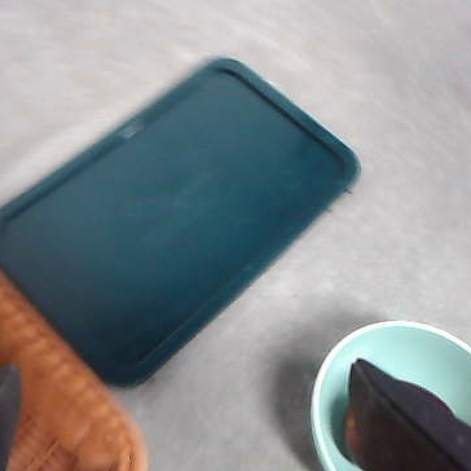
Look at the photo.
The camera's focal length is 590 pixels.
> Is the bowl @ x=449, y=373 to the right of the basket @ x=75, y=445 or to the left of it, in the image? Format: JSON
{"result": "right"}
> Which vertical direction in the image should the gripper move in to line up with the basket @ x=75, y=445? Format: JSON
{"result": "down"}
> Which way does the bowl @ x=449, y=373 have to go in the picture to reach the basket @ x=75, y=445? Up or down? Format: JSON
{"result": "down"}
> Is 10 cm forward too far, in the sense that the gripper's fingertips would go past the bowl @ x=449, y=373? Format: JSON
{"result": false}
